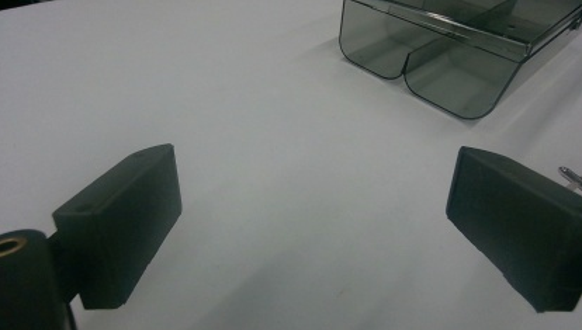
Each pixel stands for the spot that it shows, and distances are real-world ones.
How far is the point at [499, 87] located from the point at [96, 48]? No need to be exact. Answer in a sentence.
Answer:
My estimate is 287 millimeters.
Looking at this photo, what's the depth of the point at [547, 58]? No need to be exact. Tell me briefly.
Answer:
Close to 250 millimeters.
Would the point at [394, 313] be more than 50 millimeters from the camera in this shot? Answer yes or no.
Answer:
Yes.
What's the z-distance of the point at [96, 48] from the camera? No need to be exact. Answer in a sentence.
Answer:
It's 244 millimeters away.
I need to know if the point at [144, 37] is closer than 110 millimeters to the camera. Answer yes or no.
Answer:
No.
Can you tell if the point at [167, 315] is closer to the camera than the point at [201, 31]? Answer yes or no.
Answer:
Yes.
